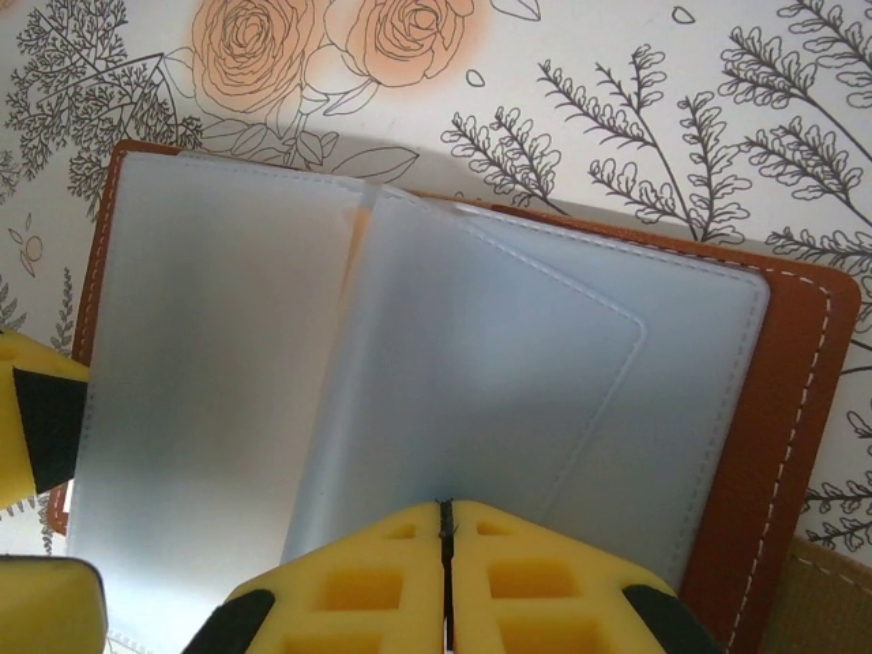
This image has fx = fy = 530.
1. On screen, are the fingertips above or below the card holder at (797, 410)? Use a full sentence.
The fingertips appear below the card holder at (797, 410) in the photo.
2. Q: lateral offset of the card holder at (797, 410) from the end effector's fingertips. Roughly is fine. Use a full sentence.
The left/right gap between the gripper fingers and the card holder at (797, 410) measures 2 inches right.
